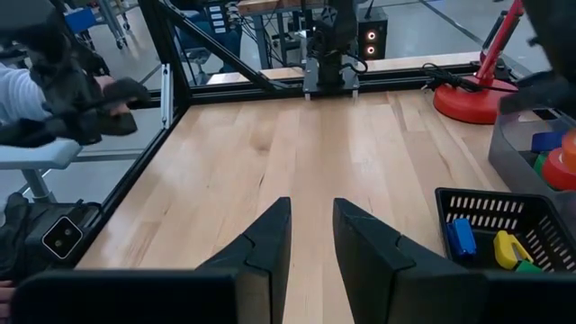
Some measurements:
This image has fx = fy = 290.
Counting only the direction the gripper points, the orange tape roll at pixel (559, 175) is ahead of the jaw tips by twenty-two centimetres.
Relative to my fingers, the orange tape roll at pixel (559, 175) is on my right.
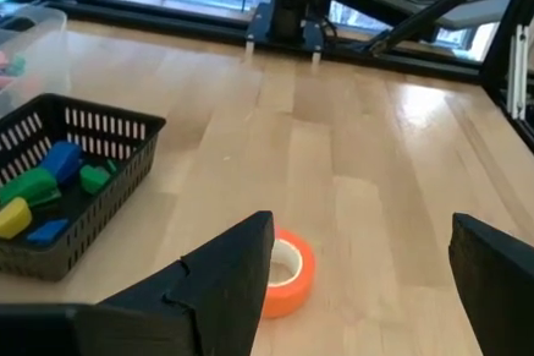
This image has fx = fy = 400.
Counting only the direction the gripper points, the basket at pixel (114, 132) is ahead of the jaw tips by twenty-four centimetres.
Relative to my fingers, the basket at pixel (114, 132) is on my left.
